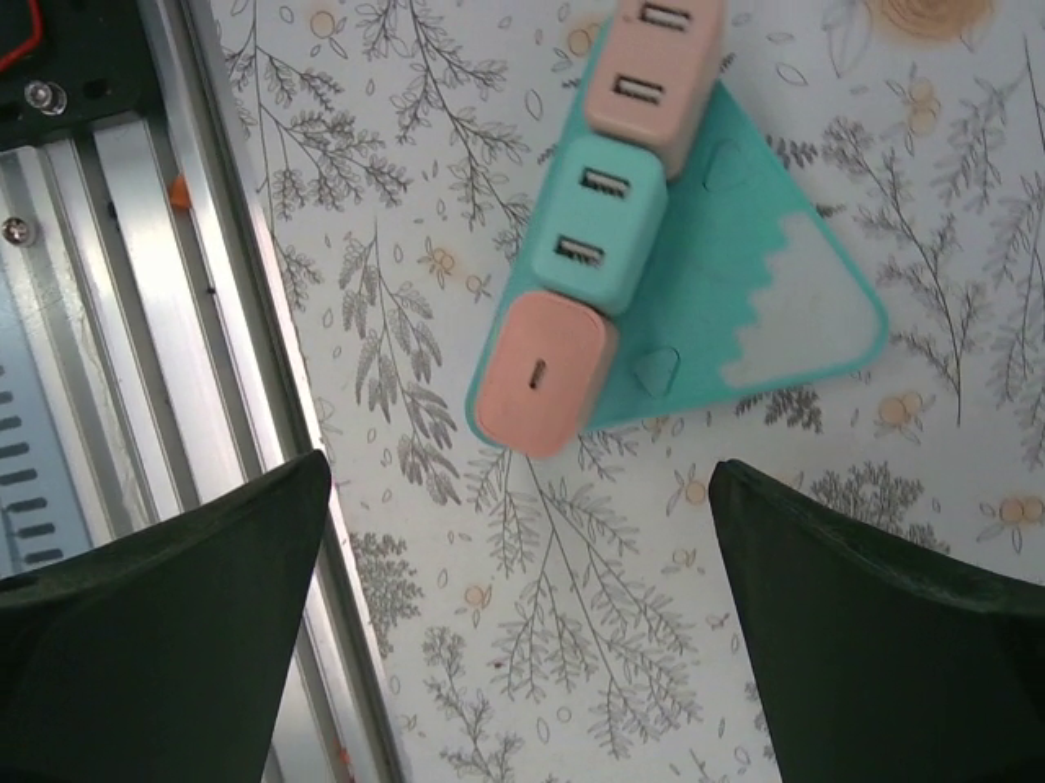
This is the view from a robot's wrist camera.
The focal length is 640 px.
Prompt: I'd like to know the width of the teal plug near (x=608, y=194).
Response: 29 millimeters.

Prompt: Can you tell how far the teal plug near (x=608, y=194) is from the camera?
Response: 161 millimeters.

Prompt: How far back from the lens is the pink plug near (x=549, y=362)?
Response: 168 millimeters.

